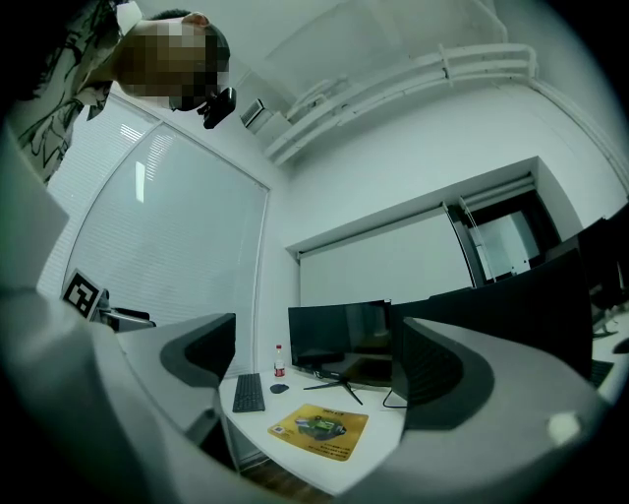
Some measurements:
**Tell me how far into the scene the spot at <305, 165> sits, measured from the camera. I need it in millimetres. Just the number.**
1716

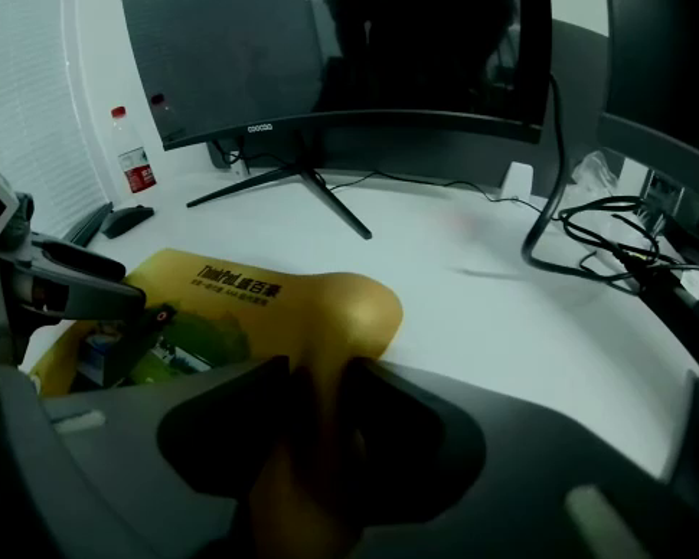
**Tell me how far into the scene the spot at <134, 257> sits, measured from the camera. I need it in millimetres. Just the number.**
202

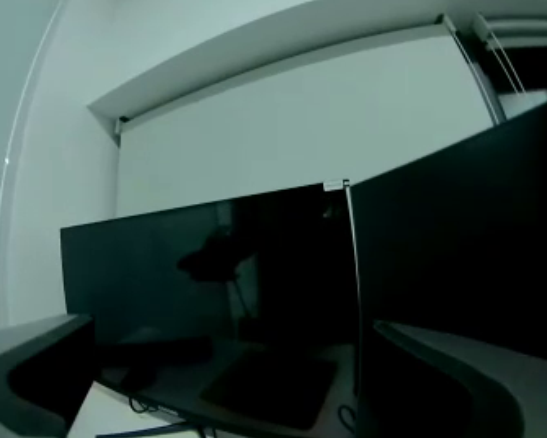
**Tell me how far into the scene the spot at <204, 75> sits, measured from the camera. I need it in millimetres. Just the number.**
753

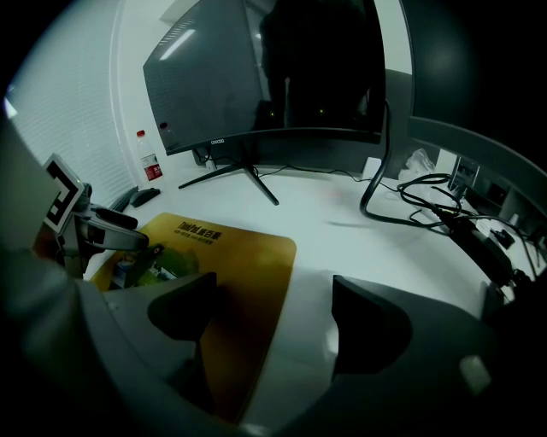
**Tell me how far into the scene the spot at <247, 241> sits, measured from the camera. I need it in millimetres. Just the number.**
150

